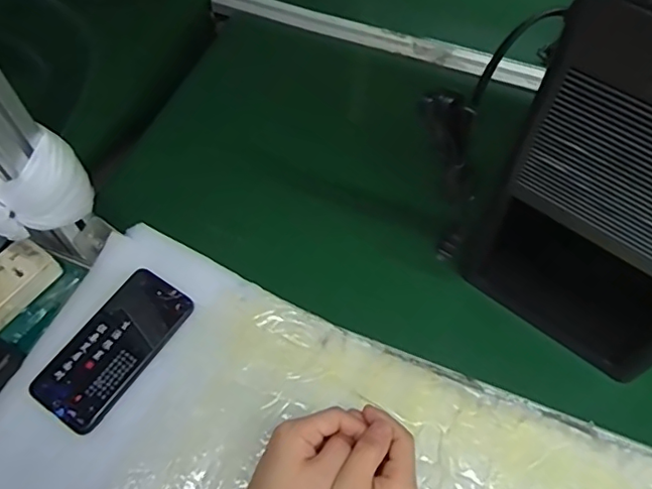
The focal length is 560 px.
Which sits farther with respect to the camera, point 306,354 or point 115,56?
point 115,56

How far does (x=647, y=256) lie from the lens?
16.66 inches

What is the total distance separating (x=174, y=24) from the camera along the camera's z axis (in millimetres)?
809

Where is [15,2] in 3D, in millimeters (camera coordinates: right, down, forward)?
(-463, -361, 835)

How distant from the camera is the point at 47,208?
501 mm

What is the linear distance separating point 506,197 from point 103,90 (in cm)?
52.6

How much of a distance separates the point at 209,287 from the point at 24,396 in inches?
7.78

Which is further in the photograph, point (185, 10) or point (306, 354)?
point (185, 10)

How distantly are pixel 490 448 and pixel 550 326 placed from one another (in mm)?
137

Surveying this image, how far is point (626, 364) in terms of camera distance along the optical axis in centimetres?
51.9

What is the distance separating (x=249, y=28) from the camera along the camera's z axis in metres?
0.801

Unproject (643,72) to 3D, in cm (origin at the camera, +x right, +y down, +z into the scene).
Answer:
(18.4, -10.0, 32.9)

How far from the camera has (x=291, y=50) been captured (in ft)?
2.511

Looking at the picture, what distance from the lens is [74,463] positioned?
50.6cm

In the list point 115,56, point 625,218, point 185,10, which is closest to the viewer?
point 625,218

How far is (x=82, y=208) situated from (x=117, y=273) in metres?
0.081

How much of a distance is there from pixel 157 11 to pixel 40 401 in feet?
1.826

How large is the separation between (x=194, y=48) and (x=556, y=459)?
2.291 feet

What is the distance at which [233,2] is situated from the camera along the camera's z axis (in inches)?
32.72

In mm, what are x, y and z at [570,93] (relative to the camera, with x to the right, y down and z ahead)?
(162, -100, 376)

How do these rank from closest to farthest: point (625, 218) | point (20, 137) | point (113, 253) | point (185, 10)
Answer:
1. point (625, 218)
2. point (20, 137)
3. point (113, 253)
4. point (185, 10)

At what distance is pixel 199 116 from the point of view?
713 millimetres

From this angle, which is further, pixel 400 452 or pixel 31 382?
pixel 31 382
